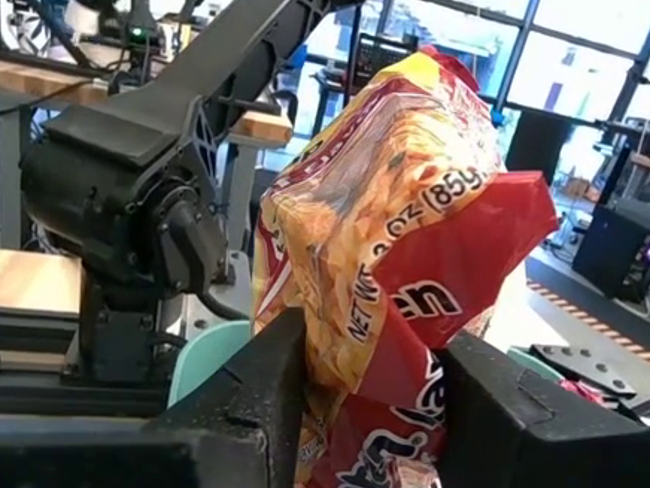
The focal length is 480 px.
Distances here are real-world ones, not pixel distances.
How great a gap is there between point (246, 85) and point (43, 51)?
136.1 cm

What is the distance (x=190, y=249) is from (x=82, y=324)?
0.256ft

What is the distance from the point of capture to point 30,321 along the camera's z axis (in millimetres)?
294

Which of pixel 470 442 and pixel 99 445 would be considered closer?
pixel 99 445

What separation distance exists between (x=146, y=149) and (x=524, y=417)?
19.9 centimetres

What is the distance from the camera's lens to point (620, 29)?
464.2cm

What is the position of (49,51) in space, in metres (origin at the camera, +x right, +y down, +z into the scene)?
(-0.766, -0.535, 1.356)

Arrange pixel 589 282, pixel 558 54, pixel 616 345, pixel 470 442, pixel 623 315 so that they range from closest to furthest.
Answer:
pixel 470 442
pixel 616 345
pixel 623 315
pixel 589 282
pixel 558 54

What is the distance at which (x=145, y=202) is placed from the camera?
224mm

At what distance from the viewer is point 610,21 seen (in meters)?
4.624

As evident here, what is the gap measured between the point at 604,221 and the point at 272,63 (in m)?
3.340

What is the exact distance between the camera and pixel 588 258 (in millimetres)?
3175

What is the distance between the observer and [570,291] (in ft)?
9.485

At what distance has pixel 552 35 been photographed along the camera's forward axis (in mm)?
4667

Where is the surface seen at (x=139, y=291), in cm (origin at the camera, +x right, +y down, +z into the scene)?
(-9.7, 2.5, 25.4)

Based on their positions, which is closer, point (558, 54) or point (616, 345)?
point (616, 345)

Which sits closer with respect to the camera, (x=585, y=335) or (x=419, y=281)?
(x=419, y=281)

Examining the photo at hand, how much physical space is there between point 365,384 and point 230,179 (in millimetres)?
1143

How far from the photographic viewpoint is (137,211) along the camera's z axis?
0.221 meters

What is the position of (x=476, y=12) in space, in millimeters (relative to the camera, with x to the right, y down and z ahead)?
(1400, -2141, 4541)

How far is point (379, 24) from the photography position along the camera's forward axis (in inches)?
173.94

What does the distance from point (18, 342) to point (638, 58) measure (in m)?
5.762

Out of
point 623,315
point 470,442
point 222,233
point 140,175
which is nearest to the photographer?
point 470,442
